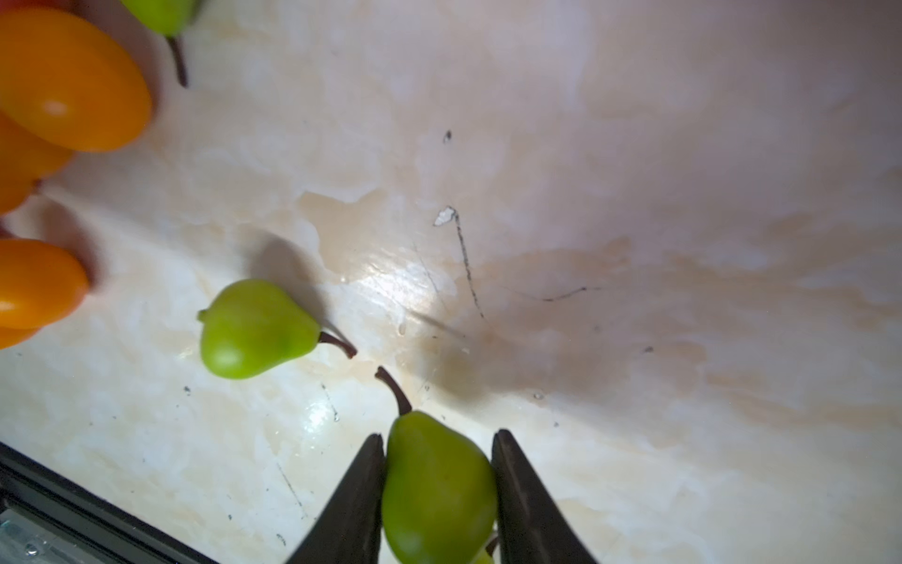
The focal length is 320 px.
A stop to keep the orange located at column 73, row 87 from being dragged toward the gripper should go on which side of the orange located at column 73, row 87, right or left, in the camera's view? Answer in JSON.

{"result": "right"}

To drag a selection box from the center of the green pear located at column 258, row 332 to the center of the orange located at column 73, row 87 in top-origin pixel coordinates, would the y displacement be negative or positive? Answer in JSON.

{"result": "negative"}

If a spotlight sweeping sideways lit the green pear first and then the orange located at column 73, row 87, which way was it moving, right or left? Answer in JSON.

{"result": "left"}

Which direction in the picture, left or right, would the green pear travel if it were pushed directly toward the gripper? Answer in JSON.

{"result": "right"}

